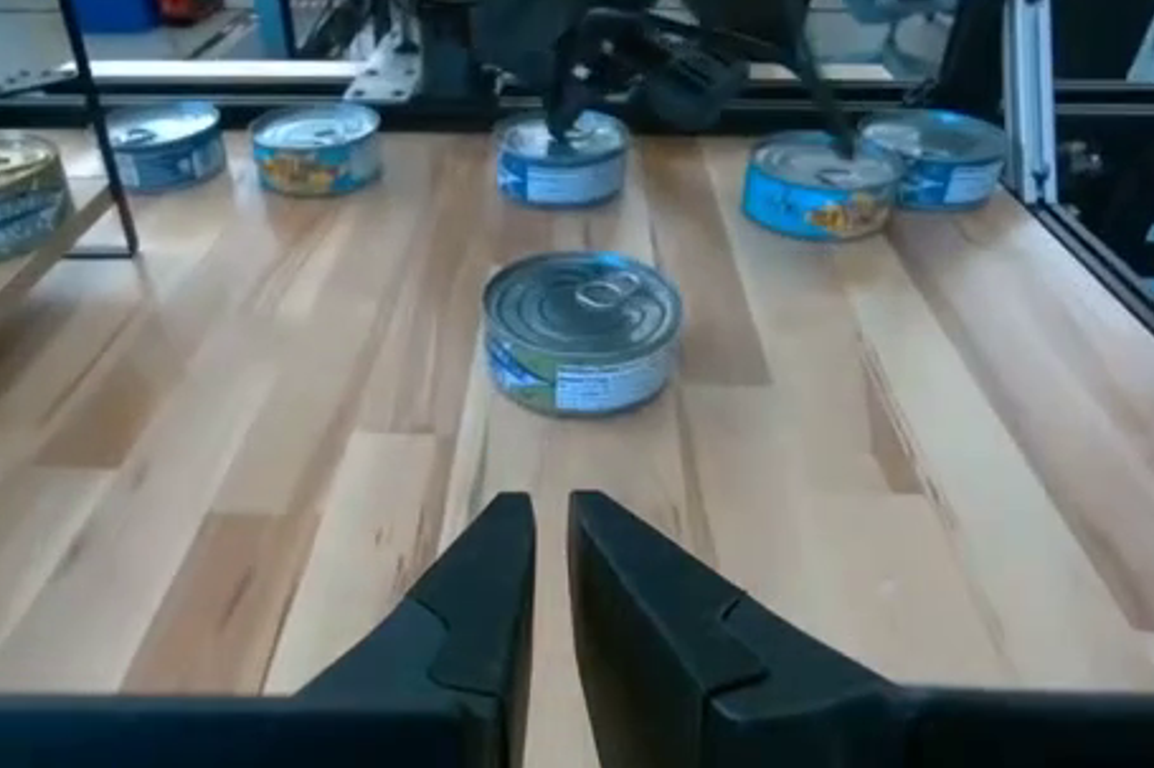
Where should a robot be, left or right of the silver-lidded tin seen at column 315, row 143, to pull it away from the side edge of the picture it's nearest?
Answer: Right.
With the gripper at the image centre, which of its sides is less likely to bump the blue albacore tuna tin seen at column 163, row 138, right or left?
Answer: Right.
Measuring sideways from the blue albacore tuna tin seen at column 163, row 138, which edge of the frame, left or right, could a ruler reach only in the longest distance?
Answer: Right.
